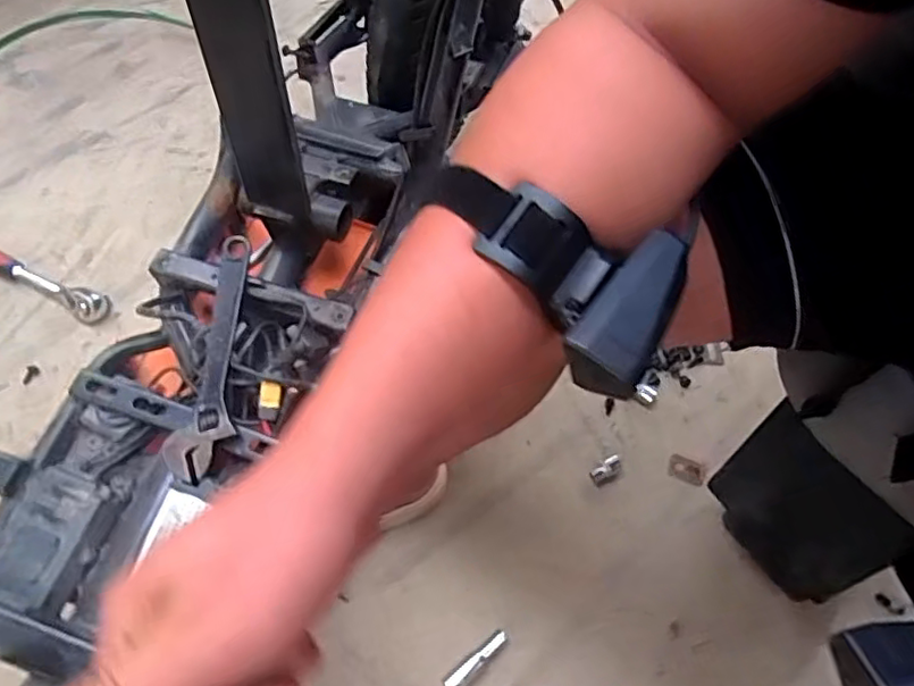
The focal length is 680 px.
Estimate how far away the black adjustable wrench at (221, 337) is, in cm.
54.6
